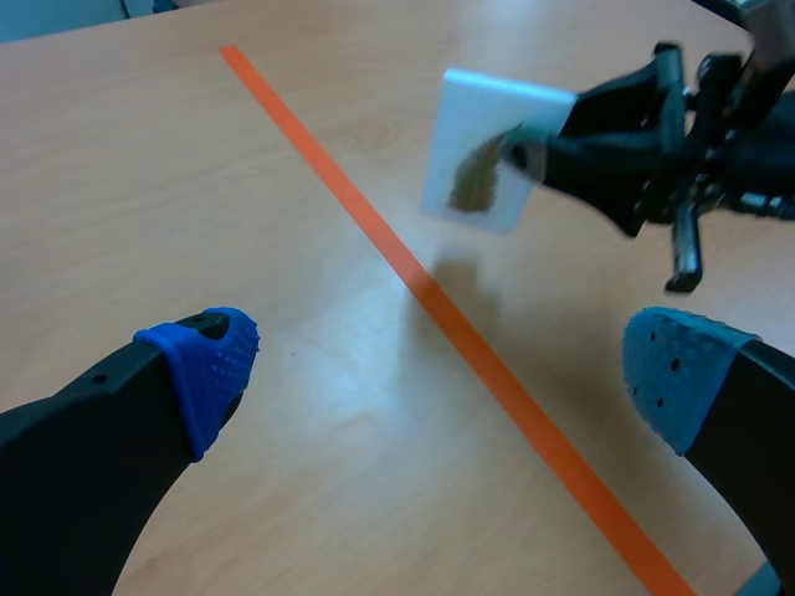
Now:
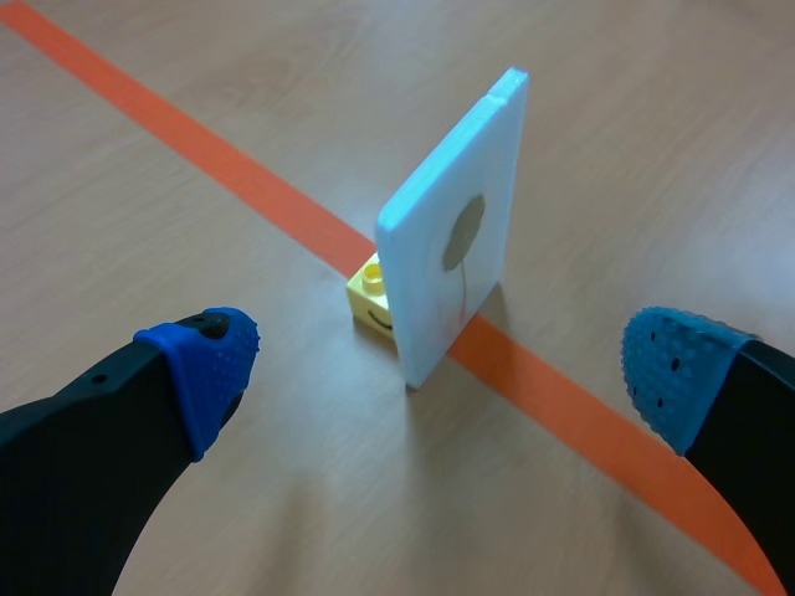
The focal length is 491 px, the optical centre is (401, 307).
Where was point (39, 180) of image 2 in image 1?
[236, 161]
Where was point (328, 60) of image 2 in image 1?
[410, 135]
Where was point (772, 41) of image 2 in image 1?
hidden
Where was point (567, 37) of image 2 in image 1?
hidden
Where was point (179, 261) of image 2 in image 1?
[303, 224]
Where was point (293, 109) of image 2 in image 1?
[382, 159]
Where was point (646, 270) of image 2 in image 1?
[540, 295]
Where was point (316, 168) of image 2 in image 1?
[386, 196]
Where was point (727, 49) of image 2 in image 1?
hidden
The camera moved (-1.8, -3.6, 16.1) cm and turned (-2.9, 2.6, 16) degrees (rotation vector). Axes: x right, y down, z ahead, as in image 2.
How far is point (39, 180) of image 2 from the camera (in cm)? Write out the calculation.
In image 1: (236, 161)
Lens distortion: small
Without the rotation = (236, 161) rotated by (2.9, -2.6, -16) degrees = (170, 187)
Disparity in x = 170 - 39 = 131 px
Pixels from centre = 170 - 401 = -231 px
Depth = (focal length * move right - pixels from centre * move ahead) / disparity = (491 * (-1.8) - (-231) * 16.1) / 131 = (-883.8 - (-3719.1)) / 131 = 2835.3 / 131 = 21.6 cm
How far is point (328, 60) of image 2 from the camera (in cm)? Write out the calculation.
In image 1: (410, 135)
Lens distortion: small
Without the rotation = (410, 135) rotated by (2.9, -2.6, -16) degrees = (336, 114)
Disparity in y = 114 - 60 = 54 px
Pixels from centre = 114 - 307 = -193 px
Depth = (focal length * move down - pixels from centre * move ahead) / disparity = (491 * (-3.6) - (-193) * 16.1) / 54 = (-1767.6 - (-3107.3)) / 54 = 1339.7 / 54 = 24.8 cm
